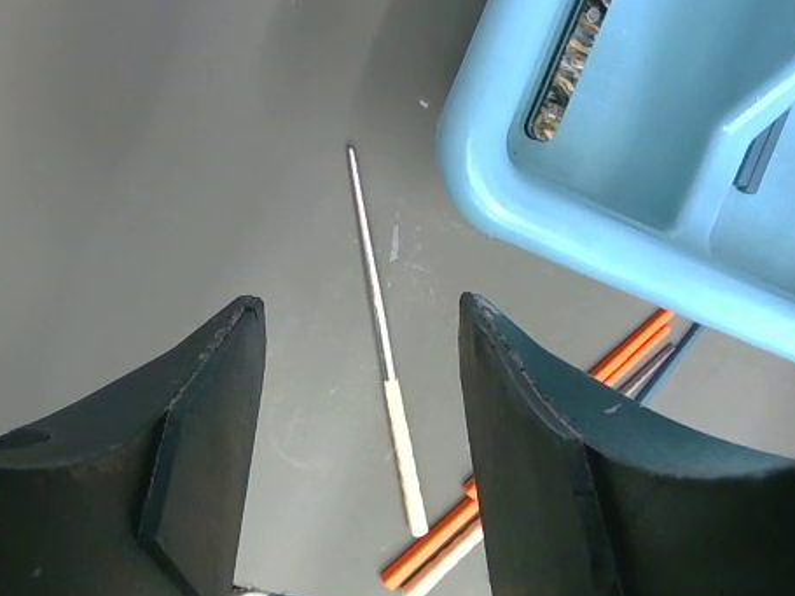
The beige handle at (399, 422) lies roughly 17.6 centimeters from the fingertips.
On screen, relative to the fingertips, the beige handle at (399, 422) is lower.
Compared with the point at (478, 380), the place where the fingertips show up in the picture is higher.
